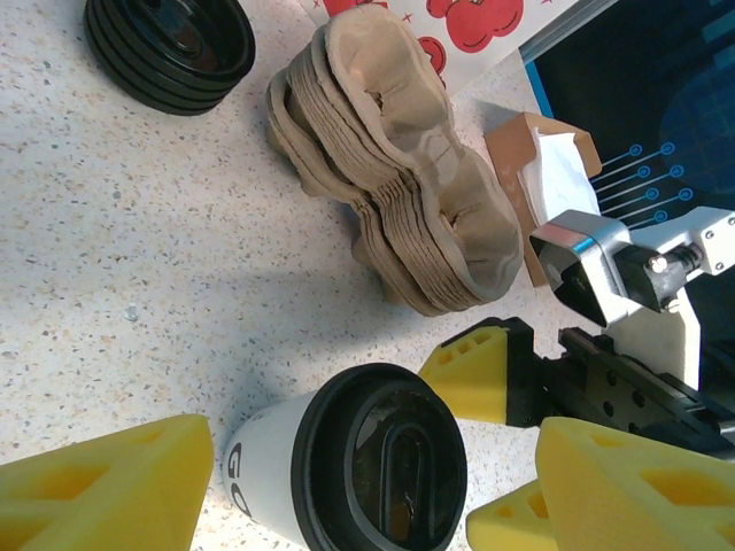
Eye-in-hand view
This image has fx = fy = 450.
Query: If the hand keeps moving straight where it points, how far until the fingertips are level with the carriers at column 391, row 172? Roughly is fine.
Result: Something like 22 cm.
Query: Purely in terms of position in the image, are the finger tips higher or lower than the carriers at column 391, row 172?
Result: The finger tips are lower in the image.
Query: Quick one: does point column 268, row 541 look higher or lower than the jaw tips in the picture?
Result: Point column 268, row 541 is lower in the picture.
